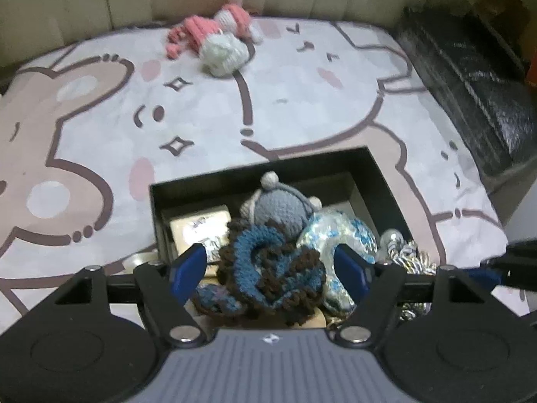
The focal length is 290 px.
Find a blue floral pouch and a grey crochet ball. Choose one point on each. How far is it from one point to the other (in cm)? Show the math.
Blue floral pouch: at (342, 233), depth ≈ 23.9 cm
Grey crochet ball: at (281, 208), depth ≈ 23.0 cm
Offset in the image plane ≈ 5.8 cm
Depth offset = 23.9 - 23.0 = 0.9 cm
Total distance = √(offset in the image plane² + depth offset²) = √(5.8² + 0.9²) = 5.9 cm
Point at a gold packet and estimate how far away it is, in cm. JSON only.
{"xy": [199, 223], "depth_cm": 23.7}
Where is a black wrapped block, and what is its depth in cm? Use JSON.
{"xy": [476, 78], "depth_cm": 37.9}
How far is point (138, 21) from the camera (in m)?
0.378
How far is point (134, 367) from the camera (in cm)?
4.6
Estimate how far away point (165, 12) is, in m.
0.382
